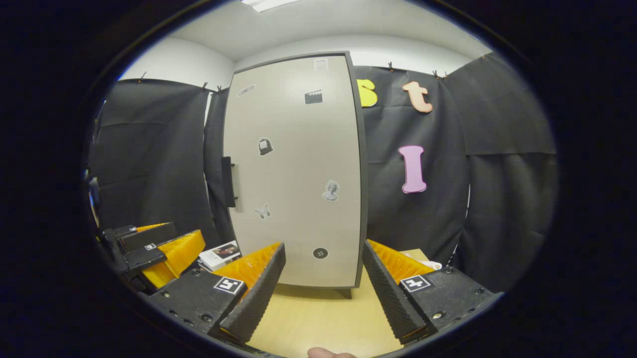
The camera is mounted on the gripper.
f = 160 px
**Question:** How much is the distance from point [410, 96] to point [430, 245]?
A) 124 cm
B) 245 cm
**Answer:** A)

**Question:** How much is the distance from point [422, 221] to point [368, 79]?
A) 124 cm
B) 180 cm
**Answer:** A)

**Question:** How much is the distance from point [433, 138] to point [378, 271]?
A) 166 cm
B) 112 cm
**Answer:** B)

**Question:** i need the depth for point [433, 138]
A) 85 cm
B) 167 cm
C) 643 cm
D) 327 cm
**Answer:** A)

